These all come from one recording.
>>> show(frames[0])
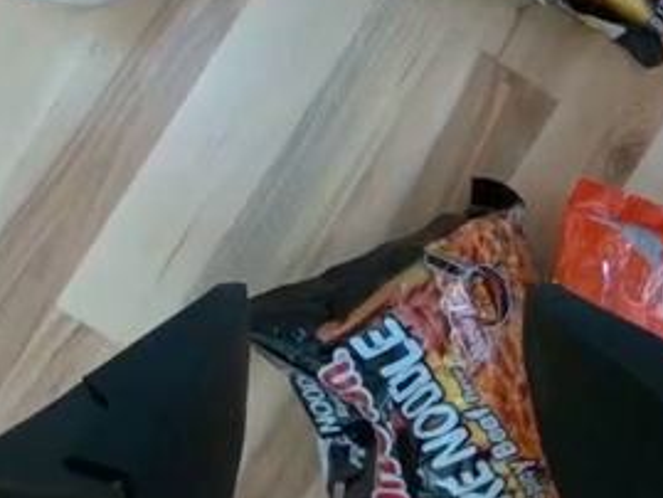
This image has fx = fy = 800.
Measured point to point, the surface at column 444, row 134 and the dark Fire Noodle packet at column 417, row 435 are 12.2 cm apart.
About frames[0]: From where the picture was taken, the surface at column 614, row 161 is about 34.0 cm away.
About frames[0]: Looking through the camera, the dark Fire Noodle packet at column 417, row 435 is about 29.1 cm away.
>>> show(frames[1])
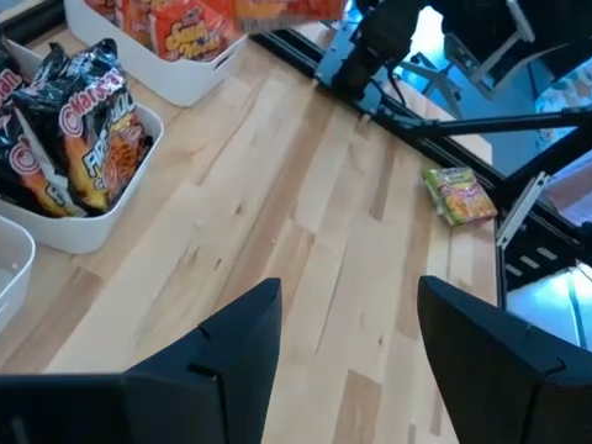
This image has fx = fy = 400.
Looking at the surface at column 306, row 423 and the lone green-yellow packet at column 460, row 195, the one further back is the lone green-yellow packet at column 460, row 195.
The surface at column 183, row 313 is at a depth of 39.5 cm.
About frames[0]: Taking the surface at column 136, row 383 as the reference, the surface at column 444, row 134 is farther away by 25.7 cm.
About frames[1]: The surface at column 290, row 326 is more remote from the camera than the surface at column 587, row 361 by 38.2 cm.
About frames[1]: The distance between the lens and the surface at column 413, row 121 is 73.1 cm.
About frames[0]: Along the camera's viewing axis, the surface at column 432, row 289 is 29.1 cm out.
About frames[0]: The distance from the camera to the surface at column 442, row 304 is 29.2 cm.
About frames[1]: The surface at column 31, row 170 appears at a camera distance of 31.1 cm.
